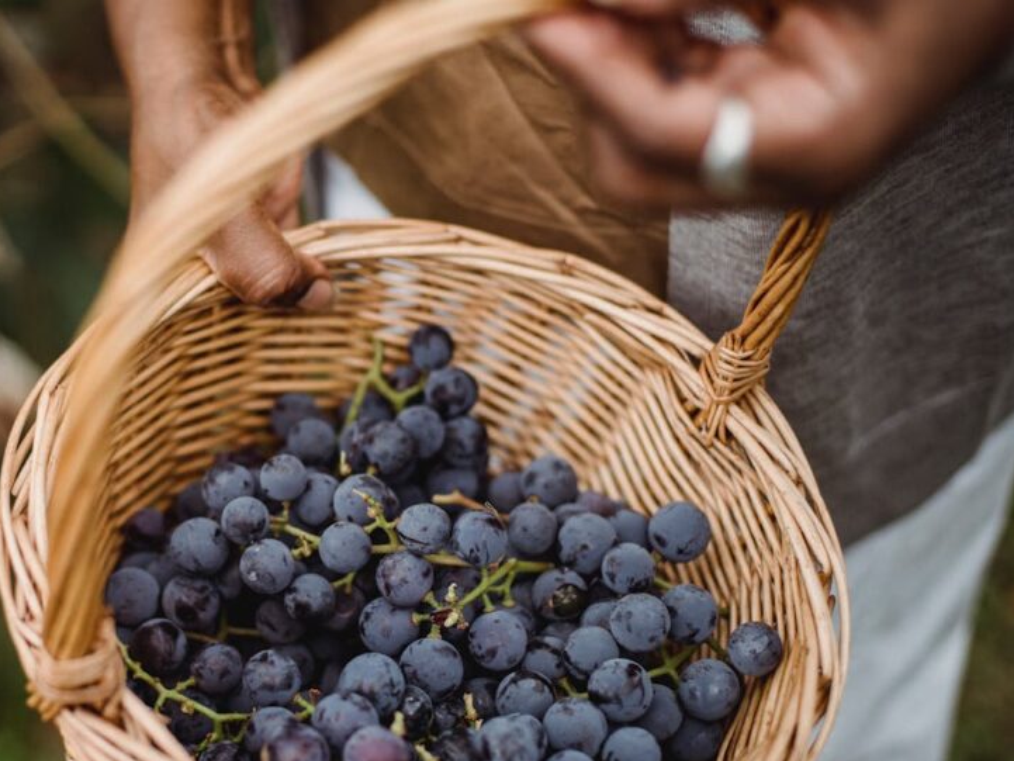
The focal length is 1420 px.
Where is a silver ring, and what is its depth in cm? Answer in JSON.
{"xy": [729, 151], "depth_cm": 28.9}
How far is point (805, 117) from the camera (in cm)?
28.8
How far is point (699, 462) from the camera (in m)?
0.408
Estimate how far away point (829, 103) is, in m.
0.286
